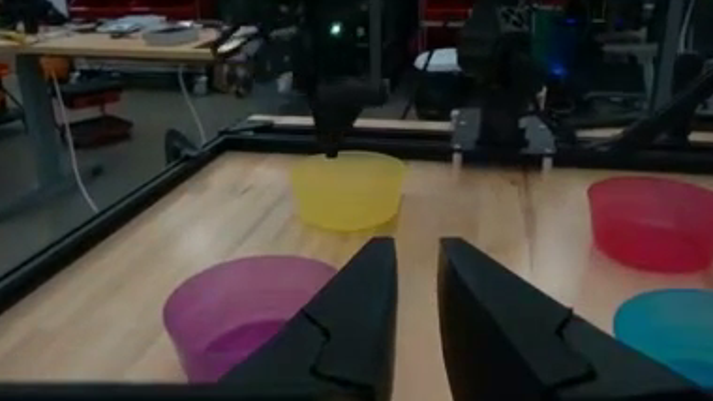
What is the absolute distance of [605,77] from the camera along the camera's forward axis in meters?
2.473

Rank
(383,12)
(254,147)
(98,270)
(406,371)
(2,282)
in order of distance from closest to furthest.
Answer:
(406,371) → (2,282) → (98,270) → (254,147) → (383,12)

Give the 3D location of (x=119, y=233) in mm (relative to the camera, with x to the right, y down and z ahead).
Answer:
(-228, 31, 592)

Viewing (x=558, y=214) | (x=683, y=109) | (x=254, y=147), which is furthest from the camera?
(x=254, y=147)

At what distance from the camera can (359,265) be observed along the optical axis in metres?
0.094

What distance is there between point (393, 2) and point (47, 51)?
81.91 inches

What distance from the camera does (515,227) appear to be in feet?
1.919

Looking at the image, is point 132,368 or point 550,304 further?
point 132,368

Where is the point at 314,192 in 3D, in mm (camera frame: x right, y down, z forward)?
(-41, -9, 595)

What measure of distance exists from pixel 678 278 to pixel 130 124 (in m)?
3.744

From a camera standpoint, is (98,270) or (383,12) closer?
(98,270)

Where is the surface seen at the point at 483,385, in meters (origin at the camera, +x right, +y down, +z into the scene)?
(0.017, 0.024, 0.081)

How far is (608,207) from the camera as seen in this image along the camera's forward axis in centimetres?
54.0

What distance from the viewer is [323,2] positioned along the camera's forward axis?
54.1cm

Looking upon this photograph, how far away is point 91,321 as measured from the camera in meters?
0.453

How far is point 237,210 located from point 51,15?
2858mm

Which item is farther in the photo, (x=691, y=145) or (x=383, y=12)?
(x=383, y=12)

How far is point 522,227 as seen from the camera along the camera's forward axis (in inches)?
23.02

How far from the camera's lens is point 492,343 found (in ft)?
0.249

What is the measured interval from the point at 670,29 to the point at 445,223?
76.85 inches

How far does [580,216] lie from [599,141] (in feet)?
0.572

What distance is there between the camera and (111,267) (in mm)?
529

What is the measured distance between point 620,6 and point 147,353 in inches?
98.72
